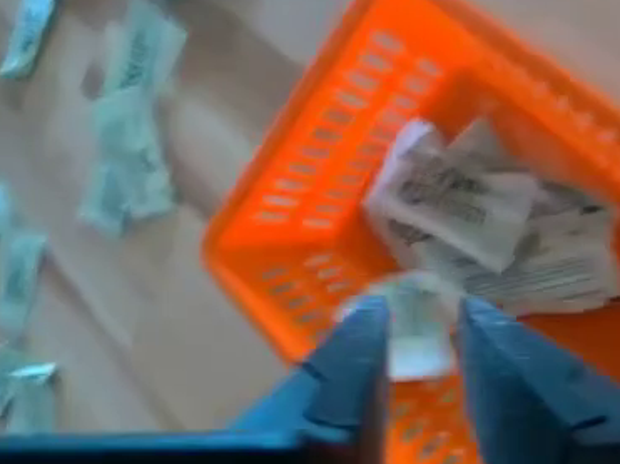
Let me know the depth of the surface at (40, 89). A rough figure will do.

0.33 meters

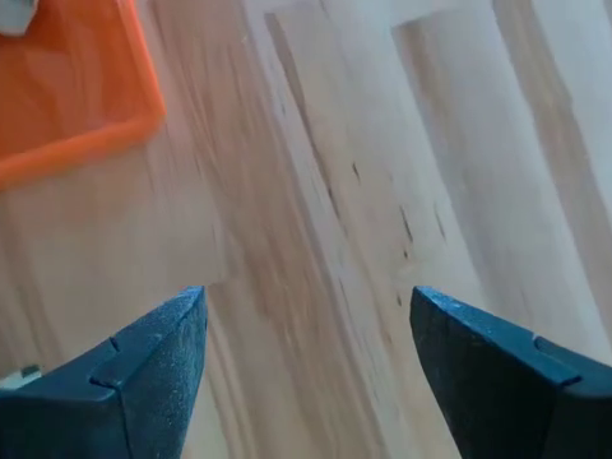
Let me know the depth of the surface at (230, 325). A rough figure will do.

0.17 meters

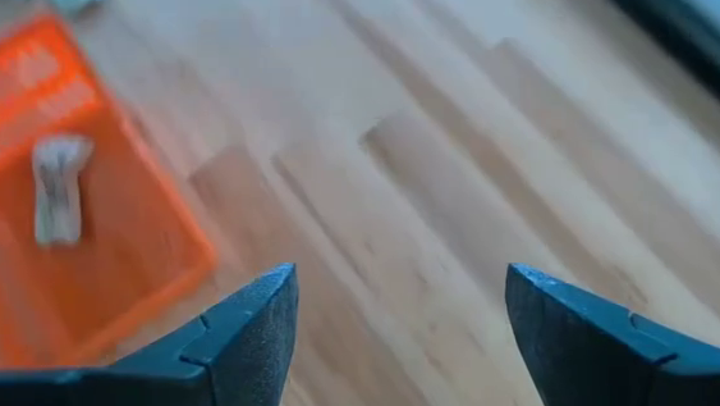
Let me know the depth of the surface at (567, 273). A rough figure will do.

0.22 meters

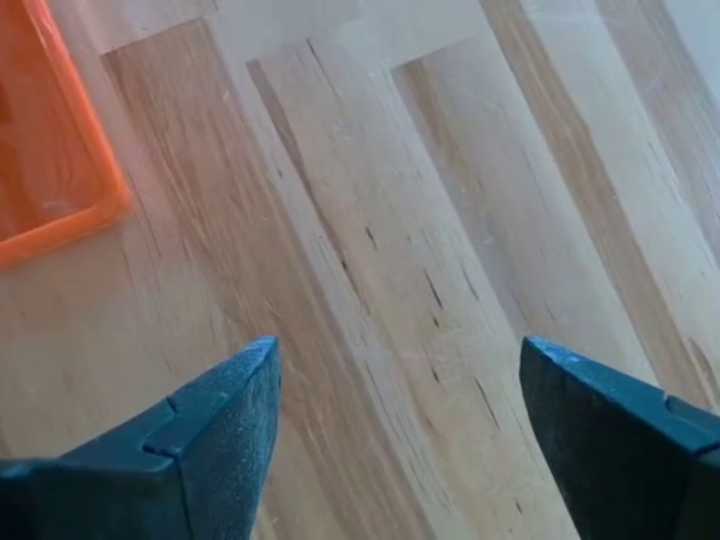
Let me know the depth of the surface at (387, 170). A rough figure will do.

0.18 meters

